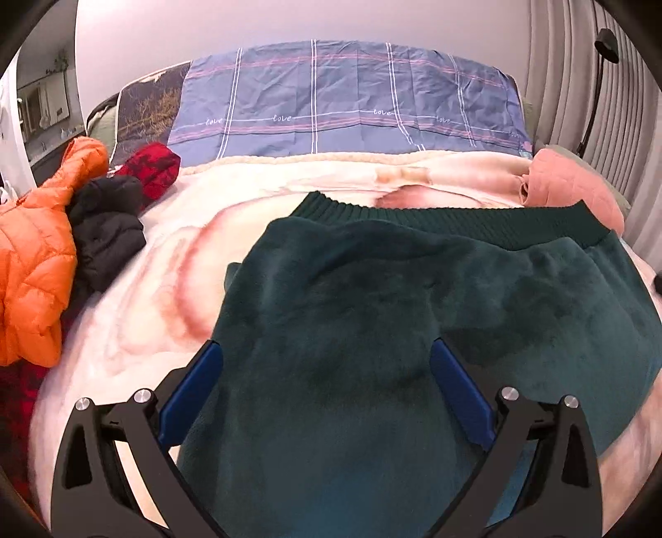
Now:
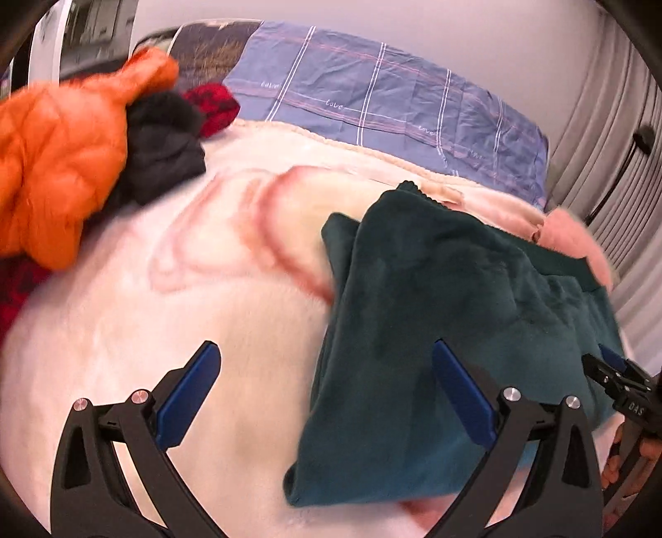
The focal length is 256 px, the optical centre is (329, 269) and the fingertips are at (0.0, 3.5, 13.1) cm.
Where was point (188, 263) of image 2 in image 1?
[125, 347]
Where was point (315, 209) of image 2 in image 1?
[230, 257]
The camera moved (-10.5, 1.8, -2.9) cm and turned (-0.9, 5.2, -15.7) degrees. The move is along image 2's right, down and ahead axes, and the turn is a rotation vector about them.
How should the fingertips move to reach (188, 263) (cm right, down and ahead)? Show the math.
Match in image 1: (125, 347)
Lens distortion: too large to triangulate
Estimated depth ≈ 18.8 cm
Right of the camera ≈ -11.6 cm
Down from the camera ≈ -0.5 cm
From the fingertips = (right, down, depth) - fingertips = (-11.6, -0.5, 18.8) - (0.0, 3.5, 13.1) = (-11.6, -4.0, 5.7) cm
Between the fingers? no
